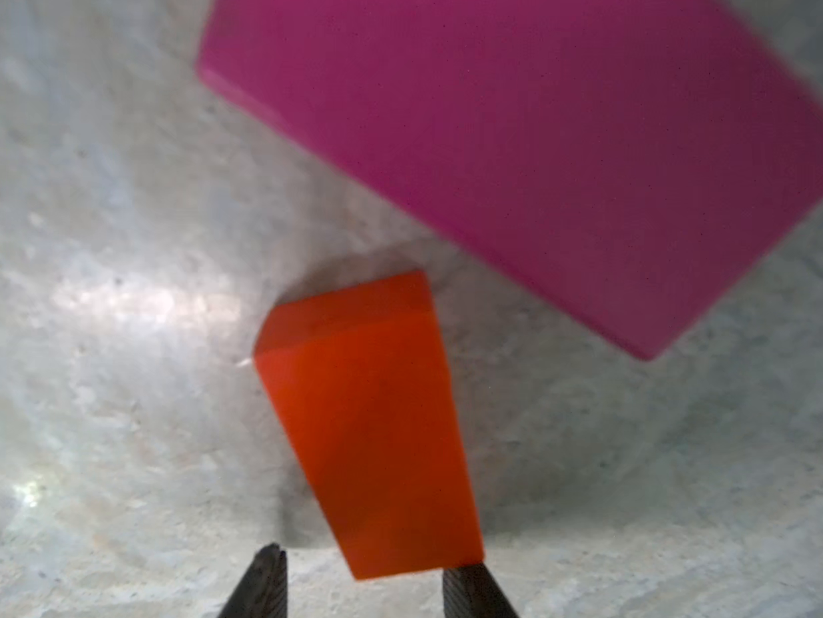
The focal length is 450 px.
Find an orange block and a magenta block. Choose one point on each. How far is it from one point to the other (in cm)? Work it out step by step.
Orange block: pixel (349, 356), depth ~ 6.1 cm
Magenta block: pixel (517, 156), depth ~ 5.1 cm
Offset across the image ~ 2.9 cm
Depth offset = 6.1 - 5.1 = 1.0 cm
Total distance = sqrt(offset across the image**2 + depth offset**2) = sqrt(2.9**2 + 1.0**2) = 3.1 cm
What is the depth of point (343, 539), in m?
0.08
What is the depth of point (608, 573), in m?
0.11
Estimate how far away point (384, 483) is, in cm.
7.2
